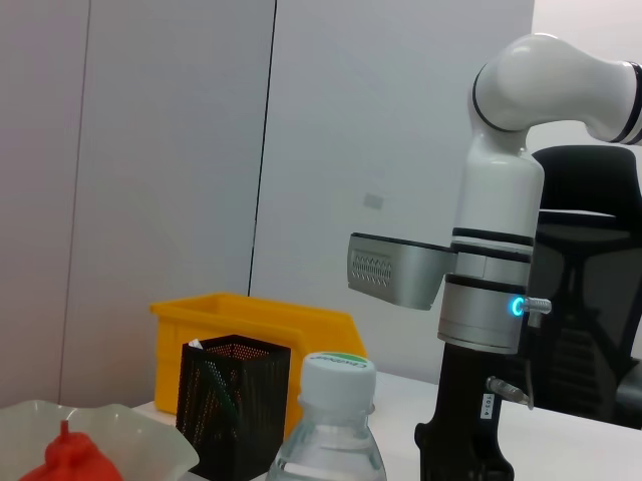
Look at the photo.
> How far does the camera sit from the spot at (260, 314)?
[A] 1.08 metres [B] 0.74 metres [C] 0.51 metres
B
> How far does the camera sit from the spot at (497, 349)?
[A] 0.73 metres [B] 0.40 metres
B
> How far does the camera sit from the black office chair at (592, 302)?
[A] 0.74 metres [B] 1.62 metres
B
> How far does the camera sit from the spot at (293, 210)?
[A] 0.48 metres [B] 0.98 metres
B
